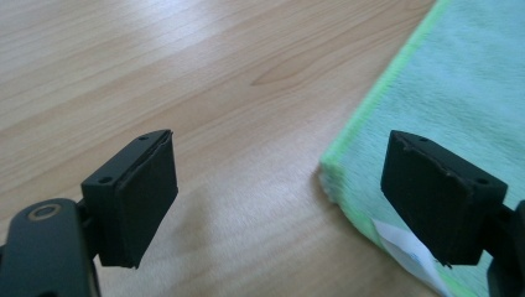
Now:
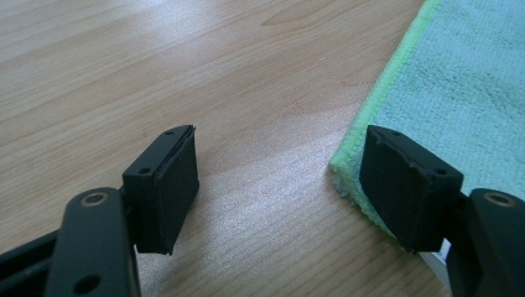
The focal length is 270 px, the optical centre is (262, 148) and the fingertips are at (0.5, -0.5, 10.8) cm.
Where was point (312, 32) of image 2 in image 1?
[299, 92]
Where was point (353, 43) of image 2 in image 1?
[338, 104]
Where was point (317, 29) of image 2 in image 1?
[304, 88]
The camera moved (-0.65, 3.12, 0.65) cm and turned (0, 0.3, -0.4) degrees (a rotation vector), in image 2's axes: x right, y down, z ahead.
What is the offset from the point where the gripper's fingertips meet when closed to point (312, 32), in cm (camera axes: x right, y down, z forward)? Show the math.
Match in image 1: (299, 92)
Lens distortion: small
Corrected for the turn = (299, 92) rotated by (0, -0.3, 0.4) degrees = (298, 92)
Shift in y = 92 - 32 = 60 px
Pixels from centre = 92 - 148 = -56 px
Depth = (focal length × move down - pixels from centre × move ahead) / shift = (270 × 3.12 - (-56) × 0.65) / 60 = (842.4 - (-36.4)) / 60 = 878.8 / 60 = 14.6 cm
Right of the camera = (x - centre x) × depth / focal length = (312 - 262) × 14.6 / 270 = 2.7 cm
Down from the camera = (y - centre y) × depth / focal length = (32 - 148) × 14.6 / 270 = -6.3 cm
Offset = (right, down, depth) - fingertips = (2.7, -6.3, 14.6) - (0.5, -0.5, 10.8) = (2.2, -5.8, 3.8) cm
Between the fingers? no
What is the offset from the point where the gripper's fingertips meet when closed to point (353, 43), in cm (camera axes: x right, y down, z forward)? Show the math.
Match in image 1: (338, 104)
Lens distortion: small
Corrected for the turn = (338, 104) rotated by (0, -0.3, 0.4) degrees = (337, 105)
Shift in y = 105 - 43 = 62 px
Pixels from centre = 105 - 148 = -43 px
Depth = (focal length × move down - pixels from centre × move ahead) / shift = (270 × 3.12 - (-43) × 0.65) / 62 = (842.4 - (-27.95)) / 62 = 870.35 / 62 = 14.0 cm
Right of the camera = (x - centre x) × depth / focal length = (353 - 262) × 14.0 / 270 = 4.7 cm
Down from the camera = (y - centre y) × depth / focal length = (43 - 148) × 14.0 / 270 = -5.4 cm
Offset = (right, down, depth) - fingertips = (4.7, -5.4, 14.0) - (0.5, -0.5, 10.8) = (4.2, -4.9, 3.2) cm
Between the fingers? no
